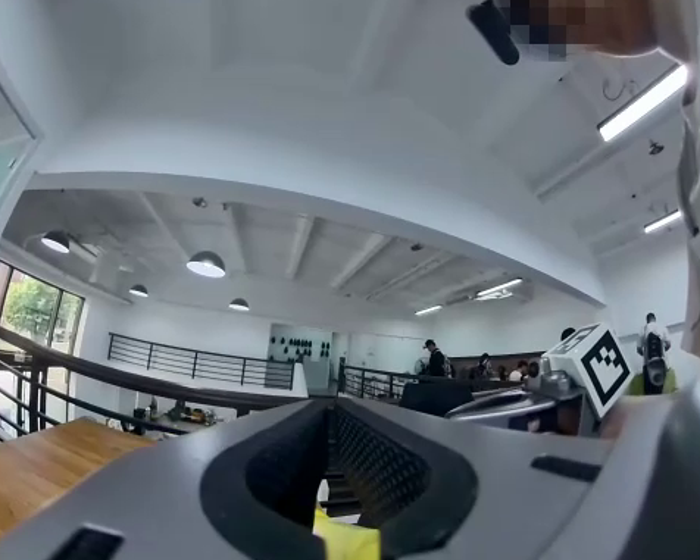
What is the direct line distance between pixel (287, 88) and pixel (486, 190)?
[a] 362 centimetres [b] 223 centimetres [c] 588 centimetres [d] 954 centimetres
[b] 223 centimetres
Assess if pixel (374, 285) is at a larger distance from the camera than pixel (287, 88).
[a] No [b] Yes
[b] Yes
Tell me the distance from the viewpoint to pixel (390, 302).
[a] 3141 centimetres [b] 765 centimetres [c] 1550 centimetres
[b] 765 centimetres
